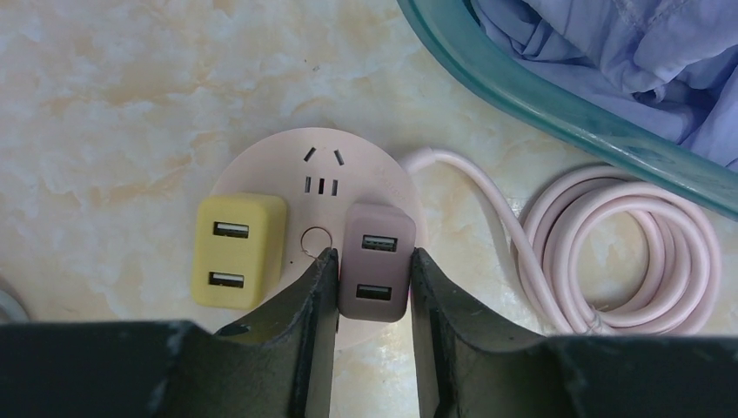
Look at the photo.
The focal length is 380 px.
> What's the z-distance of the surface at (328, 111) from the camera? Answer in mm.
203 millimetres or so.
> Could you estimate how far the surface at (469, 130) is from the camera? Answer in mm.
Close to 208 millimetres.
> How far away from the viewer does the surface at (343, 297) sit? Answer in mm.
Maybe 134 millimetres.
